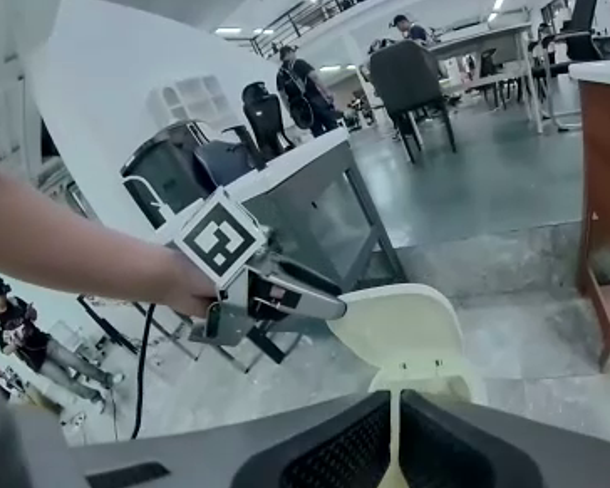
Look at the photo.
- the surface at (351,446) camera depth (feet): 0.2
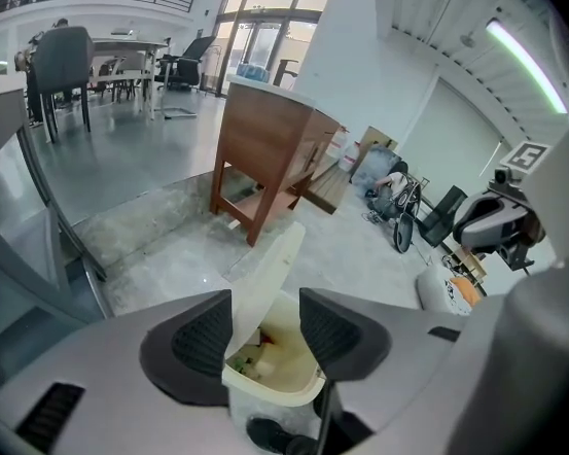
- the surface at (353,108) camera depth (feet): 7.6
